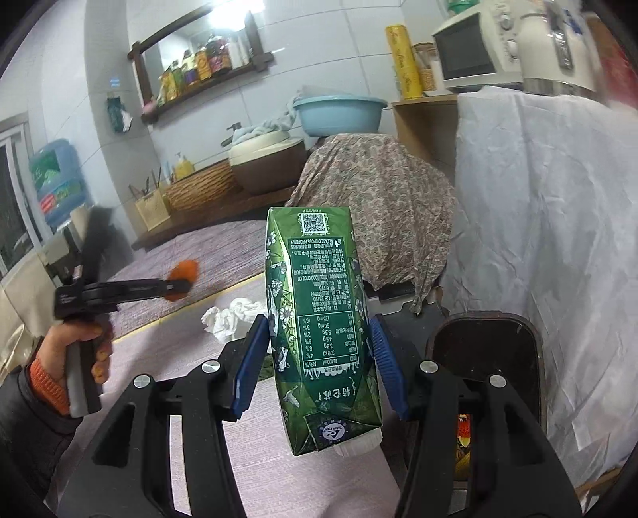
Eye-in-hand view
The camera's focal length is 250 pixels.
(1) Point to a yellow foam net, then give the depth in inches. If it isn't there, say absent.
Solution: absent
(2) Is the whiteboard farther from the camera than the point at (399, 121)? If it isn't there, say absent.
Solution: absent
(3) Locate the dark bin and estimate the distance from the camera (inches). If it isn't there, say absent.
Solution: (486, 343), 14.8 inches
